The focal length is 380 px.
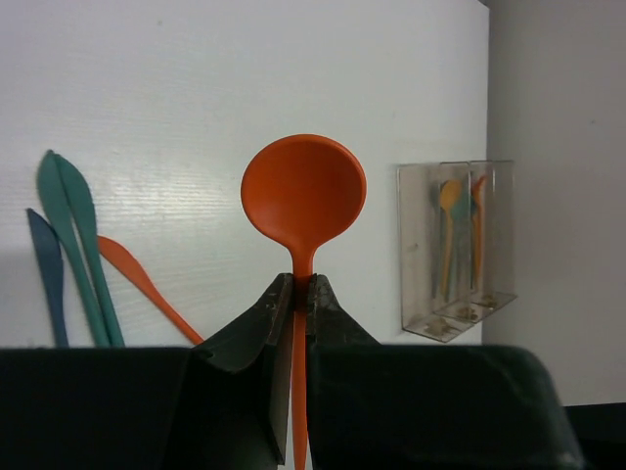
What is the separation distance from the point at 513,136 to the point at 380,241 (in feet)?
1.27

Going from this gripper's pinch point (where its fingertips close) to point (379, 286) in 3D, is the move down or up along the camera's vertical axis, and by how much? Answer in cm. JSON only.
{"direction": "down", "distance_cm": 4.2}

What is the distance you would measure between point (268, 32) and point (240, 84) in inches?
2.42

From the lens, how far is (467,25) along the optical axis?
59.2 cm

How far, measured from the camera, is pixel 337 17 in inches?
16.01

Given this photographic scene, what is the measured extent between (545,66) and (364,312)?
1.712 feet

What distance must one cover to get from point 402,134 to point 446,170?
12.0cm

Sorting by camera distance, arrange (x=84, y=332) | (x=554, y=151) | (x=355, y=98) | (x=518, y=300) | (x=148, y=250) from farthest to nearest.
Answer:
(x=518, y=300)
(x=554, y=151)
(x=355, y=98)
(x=148, y=250)
(x=84, y=332)

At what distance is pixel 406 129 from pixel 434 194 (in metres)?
0.11

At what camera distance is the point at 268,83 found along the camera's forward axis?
0.35 metres

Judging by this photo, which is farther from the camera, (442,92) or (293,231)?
(442,92)

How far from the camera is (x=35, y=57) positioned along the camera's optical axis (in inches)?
9.30

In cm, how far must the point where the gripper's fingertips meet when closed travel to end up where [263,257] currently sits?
21.7

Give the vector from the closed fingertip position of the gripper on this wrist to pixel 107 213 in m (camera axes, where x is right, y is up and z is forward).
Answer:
(-0.142, 0.035, 0.120)

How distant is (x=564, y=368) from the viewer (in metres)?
0.66

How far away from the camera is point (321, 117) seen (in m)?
0.40

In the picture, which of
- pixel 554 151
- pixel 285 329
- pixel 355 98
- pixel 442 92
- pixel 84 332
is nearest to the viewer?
pixel 285 329

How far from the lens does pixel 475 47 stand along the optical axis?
0.62 metres

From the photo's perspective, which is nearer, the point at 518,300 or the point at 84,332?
the point at 84,332

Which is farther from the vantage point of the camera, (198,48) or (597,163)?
(597,163)

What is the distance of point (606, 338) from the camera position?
0.61 metres

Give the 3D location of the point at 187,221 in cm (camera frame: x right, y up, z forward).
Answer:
(-10.4, 1.5, 31.0)

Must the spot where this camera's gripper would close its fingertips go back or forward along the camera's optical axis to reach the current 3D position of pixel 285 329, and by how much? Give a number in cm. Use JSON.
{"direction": "back", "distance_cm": 3.5}

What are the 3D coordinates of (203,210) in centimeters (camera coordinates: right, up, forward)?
(-9.3, 2.5, 31.9)

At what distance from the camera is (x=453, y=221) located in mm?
594

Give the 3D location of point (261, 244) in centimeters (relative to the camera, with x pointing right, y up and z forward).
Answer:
(-5.1, -0.4, 36.0)

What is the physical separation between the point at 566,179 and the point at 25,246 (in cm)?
72.1
